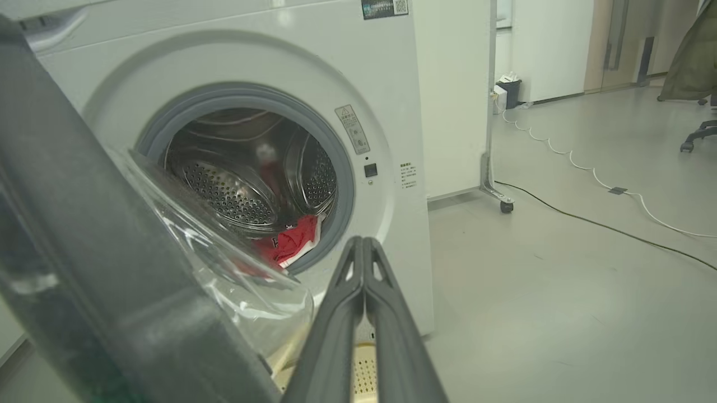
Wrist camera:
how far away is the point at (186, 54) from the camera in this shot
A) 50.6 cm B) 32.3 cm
B)

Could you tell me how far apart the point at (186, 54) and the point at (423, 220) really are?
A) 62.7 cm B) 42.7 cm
B)

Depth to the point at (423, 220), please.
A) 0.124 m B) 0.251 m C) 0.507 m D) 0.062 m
C)

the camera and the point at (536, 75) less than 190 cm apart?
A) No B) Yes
A)

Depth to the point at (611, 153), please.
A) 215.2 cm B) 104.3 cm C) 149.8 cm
C)

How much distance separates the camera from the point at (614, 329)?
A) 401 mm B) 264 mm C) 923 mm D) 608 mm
D)

